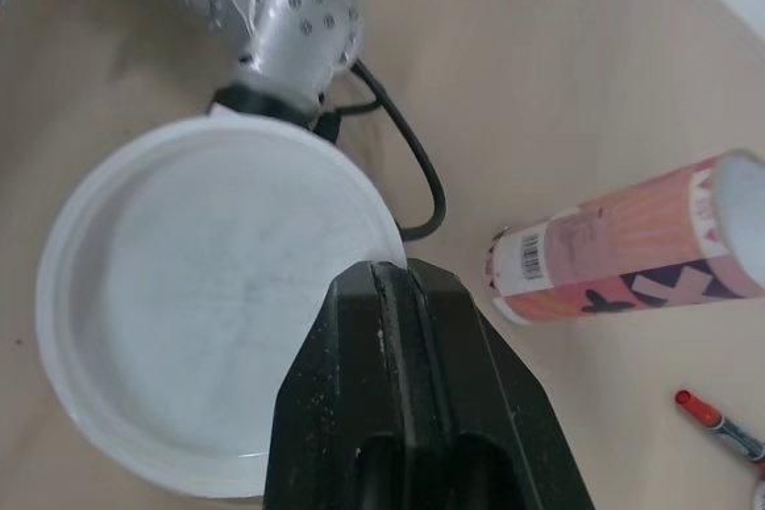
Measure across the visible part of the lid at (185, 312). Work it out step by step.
Physical span: about 6.8 cm
Endpoints: (100, 450), (300, 129)
Span in pixels = sqrt((300 - 100)^2 + (450 - 129)^2) = 378 px
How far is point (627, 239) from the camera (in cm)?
24.6
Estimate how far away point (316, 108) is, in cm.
23.6
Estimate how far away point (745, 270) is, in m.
0.21
